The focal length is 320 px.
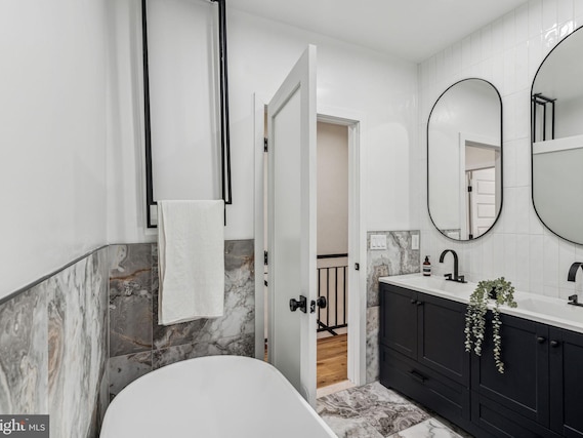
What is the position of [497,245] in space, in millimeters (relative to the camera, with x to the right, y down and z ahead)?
(1460, 189, 2169)

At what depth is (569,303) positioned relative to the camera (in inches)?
67.7

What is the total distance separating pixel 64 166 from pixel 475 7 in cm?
252

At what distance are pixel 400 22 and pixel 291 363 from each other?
2.35 m

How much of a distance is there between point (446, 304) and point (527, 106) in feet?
4.58

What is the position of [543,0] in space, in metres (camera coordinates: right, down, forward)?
(1.56, -1.35, 1.89)

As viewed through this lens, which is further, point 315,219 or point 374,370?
point 374,370

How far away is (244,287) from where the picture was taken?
206cm

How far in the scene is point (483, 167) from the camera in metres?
2.26

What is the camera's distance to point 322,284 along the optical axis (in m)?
3.79

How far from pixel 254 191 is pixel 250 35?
105cm

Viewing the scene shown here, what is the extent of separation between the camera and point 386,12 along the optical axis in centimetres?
211

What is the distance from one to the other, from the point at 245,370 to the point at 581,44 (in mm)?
2613

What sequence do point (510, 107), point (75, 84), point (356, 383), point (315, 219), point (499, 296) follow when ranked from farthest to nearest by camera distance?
1. point (356, 383)
2. point (510, 107)
3. point (499, 296)
4. point (315, 219)
5. point (75, 84)

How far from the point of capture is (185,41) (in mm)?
1954

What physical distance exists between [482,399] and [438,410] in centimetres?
39

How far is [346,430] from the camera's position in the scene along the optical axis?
201 cm

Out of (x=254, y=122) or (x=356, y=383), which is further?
(x=356, y=383)

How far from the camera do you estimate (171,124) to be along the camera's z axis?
1.92 meters

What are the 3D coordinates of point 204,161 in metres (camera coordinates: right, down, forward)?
(-0.54, -0.36, 1.99)

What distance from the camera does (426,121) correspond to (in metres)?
2.70

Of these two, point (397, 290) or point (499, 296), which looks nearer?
point (499, 296)

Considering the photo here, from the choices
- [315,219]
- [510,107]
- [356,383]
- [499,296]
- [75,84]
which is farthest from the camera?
[356,383]
